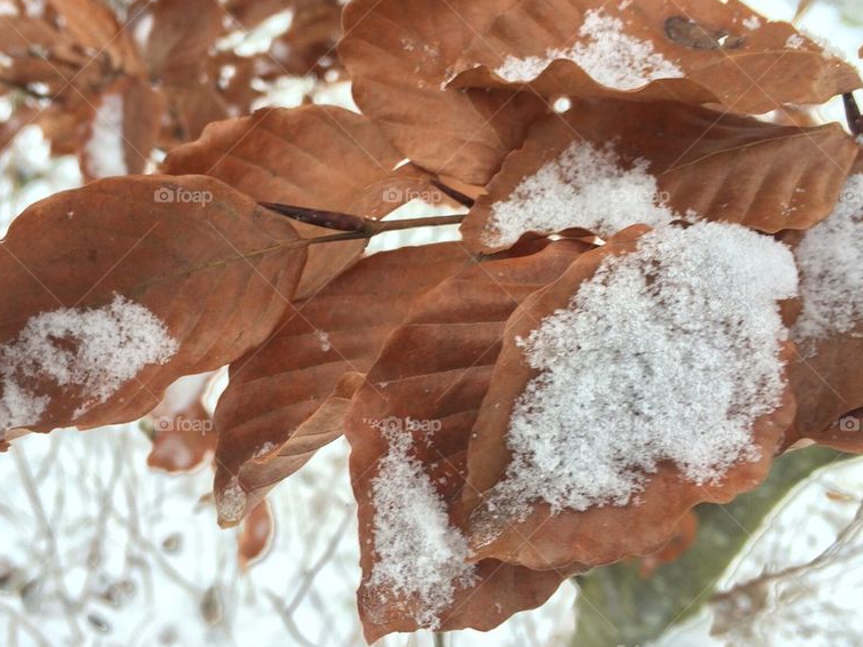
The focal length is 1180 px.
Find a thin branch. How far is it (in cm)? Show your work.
Location: (354, 222)
Opposite edges: (261, 204), (460, 222)
Apparent span = √((460 - 261)² + (222 - 204)²) = 200 px
Physical span ≈ 2.9 cm
Depth = focal length × physical span / apparent span = 1180 × 2.9 / 200 = 17.1 cm
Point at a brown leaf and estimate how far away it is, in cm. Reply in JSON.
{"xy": [95, 313], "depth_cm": 16.2}
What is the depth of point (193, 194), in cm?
16.3
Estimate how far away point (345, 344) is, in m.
0.171
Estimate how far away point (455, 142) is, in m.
0.168
